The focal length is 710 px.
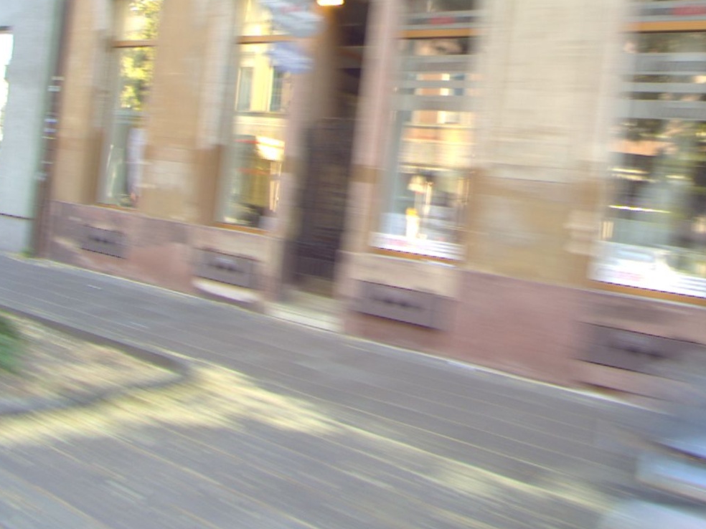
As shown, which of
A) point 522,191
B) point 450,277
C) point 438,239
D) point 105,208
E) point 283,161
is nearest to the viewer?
point 522,191

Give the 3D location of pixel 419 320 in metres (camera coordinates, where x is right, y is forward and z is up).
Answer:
(0.65, 6.86, -0.52)

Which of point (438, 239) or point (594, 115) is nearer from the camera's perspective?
point (594, 115)

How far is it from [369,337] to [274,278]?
144 centimetres

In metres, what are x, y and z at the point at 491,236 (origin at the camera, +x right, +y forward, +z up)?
(1.29, 6.49, 0.24)

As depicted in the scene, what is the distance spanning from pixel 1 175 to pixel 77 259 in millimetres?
2237

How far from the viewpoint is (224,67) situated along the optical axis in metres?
8.84

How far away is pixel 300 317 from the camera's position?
25.9ft

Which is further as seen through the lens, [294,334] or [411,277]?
[294,334]

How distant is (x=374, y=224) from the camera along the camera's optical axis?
24.5 feet

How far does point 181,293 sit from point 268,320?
161cm

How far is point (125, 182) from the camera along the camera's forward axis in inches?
431

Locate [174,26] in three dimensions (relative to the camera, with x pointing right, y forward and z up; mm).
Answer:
(-2257, 9393, 2946)

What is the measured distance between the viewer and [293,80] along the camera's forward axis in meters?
8.04

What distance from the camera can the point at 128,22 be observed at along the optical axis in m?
10.6

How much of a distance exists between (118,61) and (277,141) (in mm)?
3326

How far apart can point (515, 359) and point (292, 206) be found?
10.5 ft

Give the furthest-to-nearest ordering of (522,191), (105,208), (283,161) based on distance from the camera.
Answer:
1. (105,208)
2. (283,161)
3. (522,191)

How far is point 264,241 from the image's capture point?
325 inches

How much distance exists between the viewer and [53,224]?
35.7 ft

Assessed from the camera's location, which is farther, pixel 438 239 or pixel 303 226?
pixel 303 226

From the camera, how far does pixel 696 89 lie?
555 cm

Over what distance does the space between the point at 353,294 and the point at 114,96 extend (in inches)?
208
